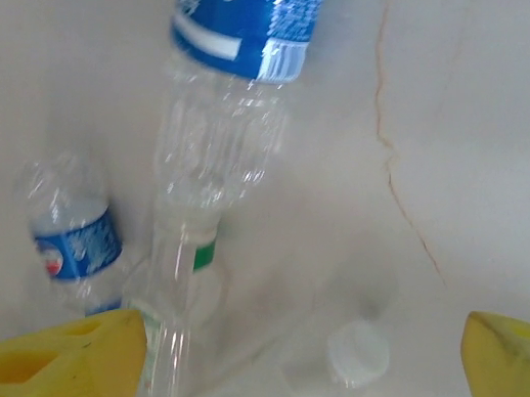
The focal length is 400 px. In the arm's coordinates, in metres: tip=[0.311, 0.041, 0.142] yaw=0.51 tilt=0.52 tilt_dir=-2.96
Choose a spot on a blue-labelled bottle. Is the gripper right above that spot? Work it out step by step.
Blue-labelled bottle: pixel (239, 44)
Spot straight below the gripper: (427, 187)
Error right in the image: about -0.068 m
Error up in the image: about 0.068 m
Image right, in the arm's axes = (cos(yaw), sin(yaw)) = (cos(0.51), sin(0.51)) = (0.873, 0.488)
Image up, in the arm's axes = (-sin(yaw), cos(yaw)) = (-0.488, 0.873)
Move = error right * image right + error up * image up = -0.068 * (0.873, 0.488) + 0.068 * (-0.488, 0.873) = (-0.093, 0.026) m
Target = tip + move = (0.311, 0.041) + (-0.093, 0.026) = (0.218, 0.067) m
Distance to move = sqrt((-0.093)^2 + 0.026^2) = 0.097 m
Lined up (within 0.02 m)? 0.097 >= 0.02, so no
